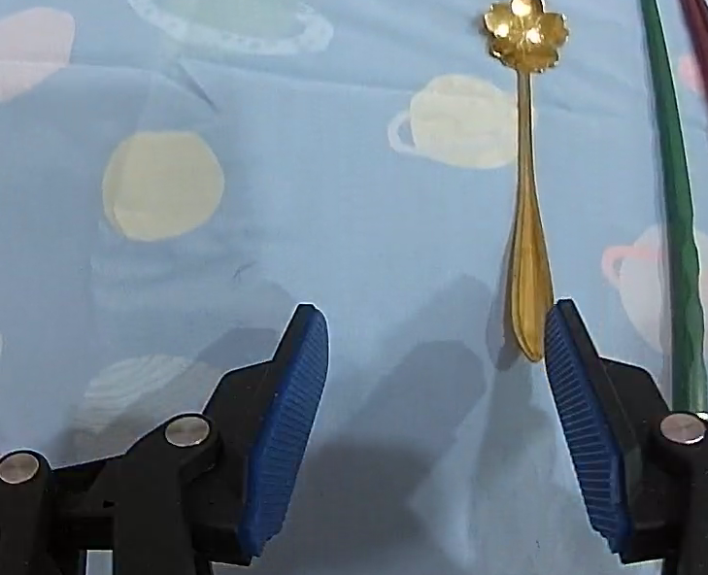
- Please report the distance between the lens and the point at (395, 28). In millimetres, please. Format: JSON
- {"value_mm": 178}
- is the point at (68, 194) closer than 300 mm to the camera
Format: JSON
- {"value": true}
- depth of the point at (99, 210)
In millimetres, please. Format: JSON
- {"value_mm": 153}
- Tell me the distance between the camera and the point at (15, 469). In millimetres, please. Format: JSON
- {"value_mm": 72}
